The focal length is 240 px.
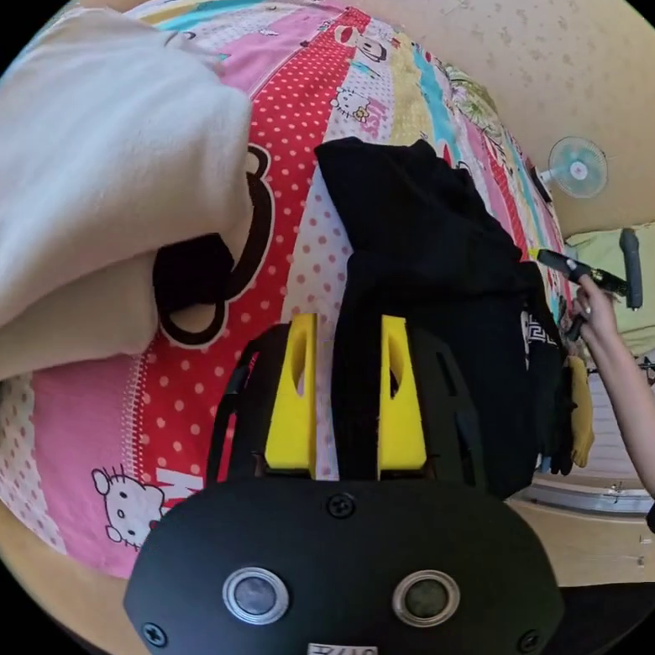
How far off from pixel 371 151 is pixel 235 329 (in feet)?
0.91

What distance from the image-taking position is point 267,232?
226 mm

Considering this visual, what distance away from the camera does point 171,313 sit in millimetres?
190

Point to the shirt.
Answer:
(424, 264)

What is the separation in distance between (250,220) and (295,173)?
0.08 meters

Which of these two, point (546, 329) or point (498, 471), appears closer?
point (498, 471)

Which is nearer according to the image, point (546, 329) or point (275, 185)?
point (275, 185)

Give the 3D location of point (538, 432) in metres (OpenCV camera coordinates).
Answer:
(0.533, 0.278, 0.416)

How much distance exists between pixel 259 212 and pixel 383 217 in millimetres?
148

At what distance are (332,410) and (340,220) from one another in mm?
213

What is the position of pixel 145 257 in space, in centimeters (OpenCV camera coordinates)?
(-10.1, -3.7, 10.6)

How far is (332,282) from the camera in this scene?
0.25 metres

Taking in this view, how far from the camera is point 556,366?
1.418 feet

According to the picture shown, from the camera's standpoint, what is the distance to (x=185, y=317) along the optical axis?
0.19 metres

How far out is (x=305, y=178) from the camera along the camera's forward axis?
0.25 metres

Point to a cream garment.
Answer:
[88,188]

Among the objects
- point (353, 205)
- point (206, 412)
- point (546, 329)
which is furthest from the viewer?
point (546, 329)

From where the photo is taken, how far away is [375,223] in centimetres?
26.5

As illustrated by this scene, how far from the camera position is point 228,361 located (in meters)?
0.20
